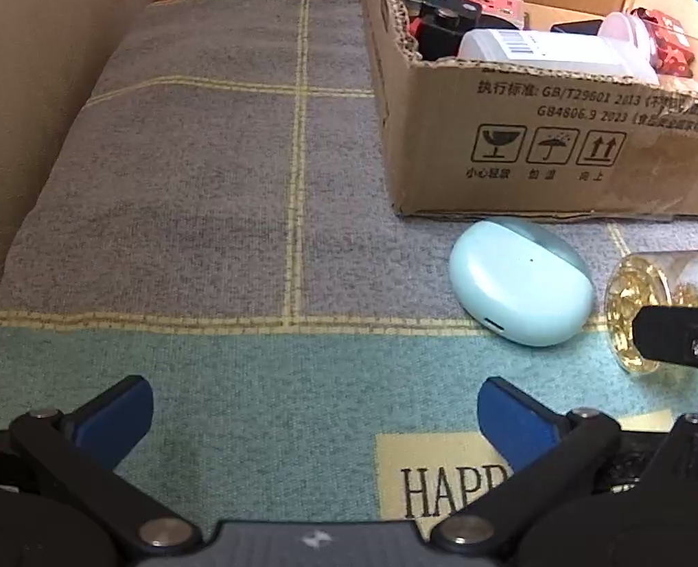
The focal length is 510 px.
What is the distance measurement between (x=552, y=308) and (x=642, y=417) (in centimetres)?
5.9

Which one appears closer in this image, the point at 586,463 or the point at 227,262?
the point at 586,463

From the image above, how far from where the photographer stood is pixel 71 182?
0.218 metres

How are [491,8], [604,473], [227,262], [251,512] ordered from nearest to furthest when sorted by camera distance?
1. [604,473]
2. [251,512]
3. [227,262]
4. [491,8]

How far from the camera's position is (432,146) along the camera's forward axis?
0.186 metres

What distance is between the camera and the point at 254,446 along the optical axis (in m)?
0.160

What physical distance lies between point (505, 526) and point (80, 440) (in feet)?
0.272

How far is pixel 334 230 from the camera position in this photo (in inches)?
8.39

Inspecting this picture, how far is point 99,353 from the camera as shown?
0.567 feet

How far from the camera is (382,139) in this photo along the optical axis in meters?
0.236

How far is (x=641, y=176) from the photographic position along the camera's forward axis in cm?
20.4

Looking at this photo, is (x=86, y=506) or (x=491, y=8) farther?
(x=491, y=8)

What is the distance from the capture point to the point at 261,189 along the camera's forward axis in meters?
0.226

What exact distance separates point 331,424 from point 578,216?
0.148m

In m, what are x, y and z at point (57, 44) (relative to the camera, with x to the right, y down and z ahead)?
(-0.186, -0.153, 0.265)

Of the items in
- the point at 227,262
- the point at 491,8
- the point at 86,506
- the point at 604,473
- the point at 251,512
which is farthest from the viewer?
the point at 491,8

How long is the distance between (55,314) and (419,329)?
143mm

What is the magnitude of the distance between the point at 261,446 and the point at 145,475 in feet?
0.131

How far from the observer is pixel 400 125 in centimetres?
18.4

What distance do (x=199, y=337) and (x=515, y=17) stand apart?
29.7 centimetres

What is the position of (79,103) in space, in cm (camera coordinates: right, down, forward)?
(-18.7, -12.5, 30.6)

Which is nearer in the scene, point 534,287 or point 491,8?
point 534,287

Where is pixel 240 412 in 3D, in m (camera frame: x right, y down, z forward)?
(-0.036, 0.044, 0.167)
